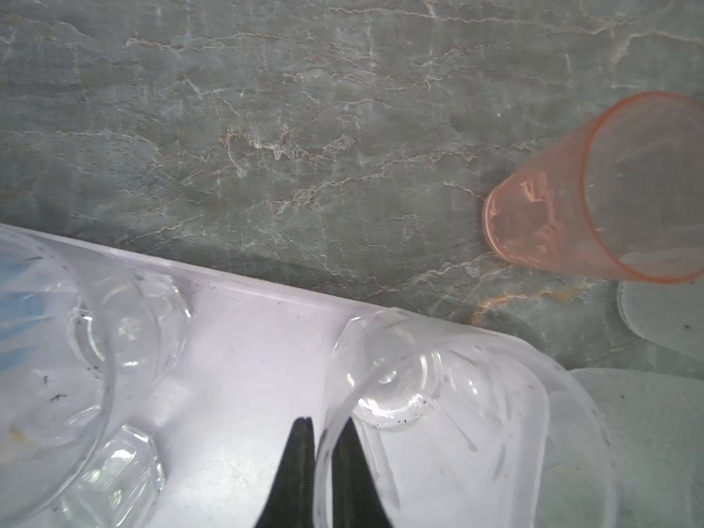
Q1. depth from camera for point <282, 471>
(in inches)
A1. 2.7

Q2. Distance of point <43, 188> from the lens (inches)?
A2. 6.1

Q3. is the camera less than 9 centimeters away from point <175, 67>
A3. No

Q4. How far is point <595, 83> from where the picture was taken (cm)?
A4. 22.5

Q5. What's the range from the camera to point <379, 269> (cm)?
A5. 19.2

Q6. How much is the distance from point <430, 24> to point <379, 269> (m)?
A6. 0.157

